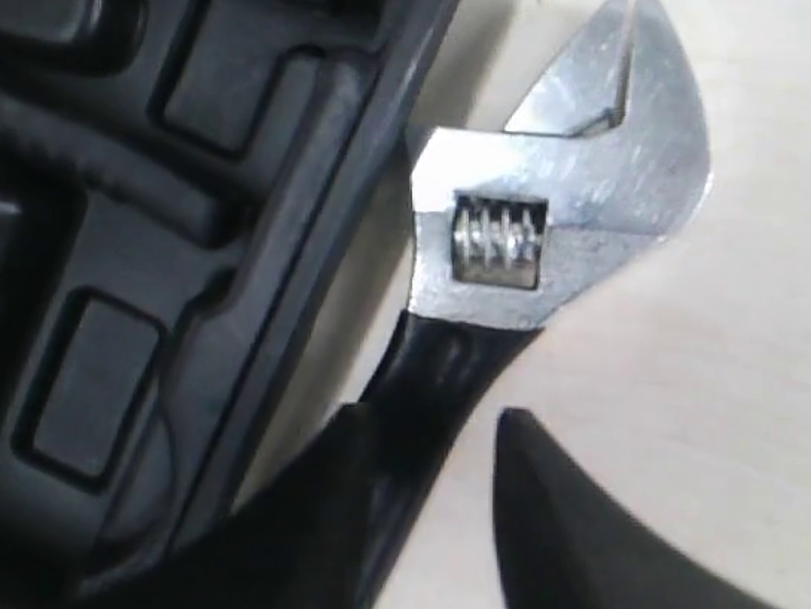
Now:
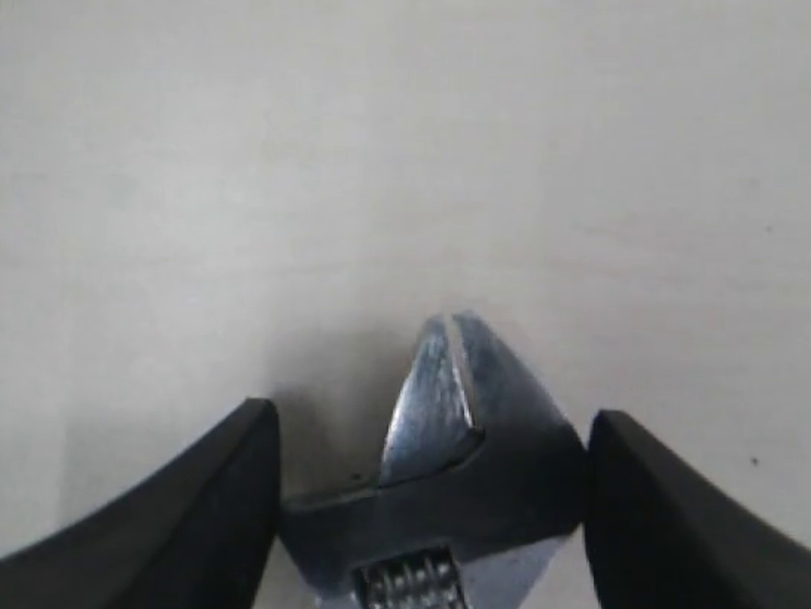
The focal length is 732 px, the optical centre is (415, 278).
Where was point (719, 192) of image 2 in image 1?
out of view
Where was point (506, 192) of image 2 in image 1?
out of view
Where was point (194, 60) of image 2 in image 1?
out of view
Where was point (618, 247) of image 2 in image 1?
out of view
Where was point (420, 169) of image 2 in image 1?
out of view
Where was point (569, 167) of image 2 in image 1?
out of view
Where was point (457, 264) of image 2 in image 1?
out of view
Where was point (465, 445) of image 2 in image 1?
on the gripper
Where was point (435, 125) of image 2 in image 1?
out of view
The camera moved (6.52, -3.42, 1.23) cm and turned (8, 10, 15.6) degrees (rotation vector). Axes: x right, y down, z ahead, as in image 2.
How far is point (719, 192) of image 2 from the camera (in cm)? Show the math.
Match in image 1: out of view, so can't triangulate
Depth ~ 13.5 cm
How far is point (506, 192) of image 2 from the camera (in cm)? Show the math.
Match in image 1: out of view, so can't triangulate
Depth ~ 13.4 cm
